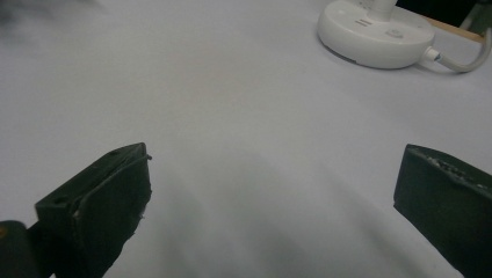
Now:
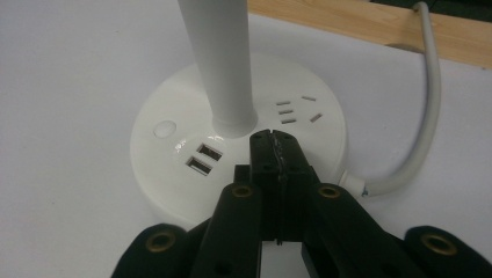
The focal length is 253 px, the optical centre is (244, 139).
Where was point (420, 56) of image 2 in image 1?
[480, 43]
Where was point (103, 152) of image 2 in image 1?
[289, 25]
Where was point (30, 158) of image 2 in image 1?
[249, 17]
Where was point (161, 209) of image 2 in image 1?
[343, 29]
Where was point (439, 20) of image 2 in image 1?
out of view
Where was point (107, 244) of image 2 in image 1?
[296, 51]
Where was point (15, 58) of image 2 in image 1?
out of view
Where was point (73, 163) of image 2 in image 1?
[273, 25]
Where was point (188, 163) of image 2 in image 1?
[355, 22]
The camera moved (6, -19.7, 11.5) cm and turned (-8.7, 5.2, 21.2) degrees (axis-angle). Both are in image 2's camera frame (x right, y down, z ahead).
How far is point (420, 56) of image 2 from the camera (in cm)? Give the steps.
Same point in image 1: (480, 43)
Lens distortion: small
Corrected for the turn = (480, 43) rotated by (8.7, -5.2, -21.2) degrees = (403, -74)
Disparity in y = -74 - 56 = -130 px
Pixels from centre = -74 - 139 = -213 px
Depth = (focal length × move down - pixels from centre × move ahead) / disparity = (253 × (-19.7) - (-213) × 11.5) / (-130) = (-4984.1 - (-2449.5)) / (-130) = -2534.6 / (-130) = 19.5 cm
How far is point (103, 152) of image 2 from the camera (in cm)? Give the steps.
Same point in image 1: (289, 25)
Lens distortion: small
Corrected for the turn = (289, 25) rotated by (8.7, -5.2, -21.2) degrees = (214, -29)
Disparity in y = -29 - 152 = -181 px
Pixels from centre = -29 - 139 = -168 px
Depth = (focal length × move down - pixels from centre × move ahead) / disparity = (253 × (-19.7) - (-168) × 11.5) / (-181) = (-4984.1 - (-1932)) / (-181) = -3052.1 / (-181) = 16.9 cm
